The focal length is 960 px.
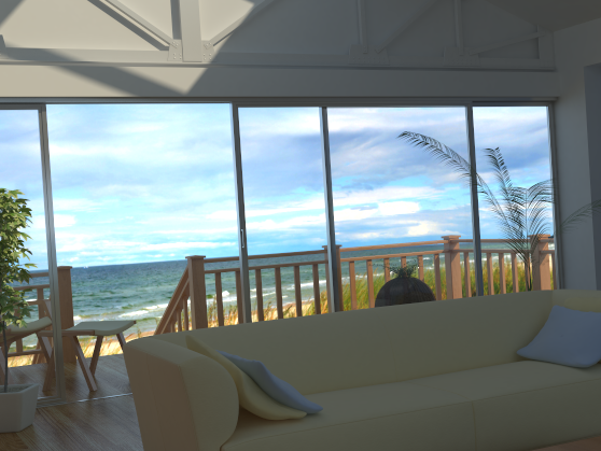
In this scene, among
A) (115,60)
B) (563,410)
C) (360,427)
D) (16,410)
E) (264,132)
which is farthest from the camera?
(264,132)

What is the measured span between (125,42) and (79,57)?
1.16 ft

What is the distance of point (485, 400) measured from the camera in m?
3.93

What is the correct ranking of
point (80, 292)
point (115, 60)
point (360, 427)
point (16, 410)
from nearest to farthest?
point (360, 427) → point (16, 410) → point (115, 60) → point (80, 292)

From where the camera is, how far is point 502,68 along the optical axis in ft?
25.4

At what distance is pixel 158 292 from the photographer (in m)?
13.2

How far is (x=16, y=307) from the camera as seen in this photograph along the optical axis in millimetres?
5568

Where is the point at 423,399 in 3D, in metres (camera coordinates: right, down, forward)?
(0.50, 0.71, 3.88)

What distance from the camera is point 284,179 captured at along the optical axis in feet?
22.9

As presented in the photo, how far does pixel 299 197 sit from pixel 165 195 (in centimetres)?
651

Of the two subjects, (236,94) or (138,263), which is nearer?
(236,94)

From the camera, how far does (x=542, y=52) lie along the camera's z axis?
7.95m

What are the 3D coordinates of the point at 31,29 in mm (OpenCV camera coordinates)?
(-1745, -1275, 6304)

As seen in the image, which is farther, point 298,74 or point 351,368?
point 298,74

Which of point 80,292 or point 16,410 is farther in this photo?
point 80,292

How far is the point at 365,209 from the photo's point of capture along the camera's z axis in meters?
7.26

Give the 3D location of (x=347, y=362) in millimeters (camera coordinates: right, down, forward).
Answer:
(216, 628, 4380)

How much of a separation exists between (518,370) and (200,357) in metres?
1.61

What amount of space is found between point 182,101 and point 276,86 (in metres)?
0.70

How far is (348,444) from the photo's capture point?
143 inches

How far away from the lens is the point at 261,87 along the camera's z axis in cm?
685

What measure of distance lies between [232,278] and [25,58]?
748 cm

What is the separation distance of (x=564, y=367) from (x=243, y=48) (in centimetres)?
360
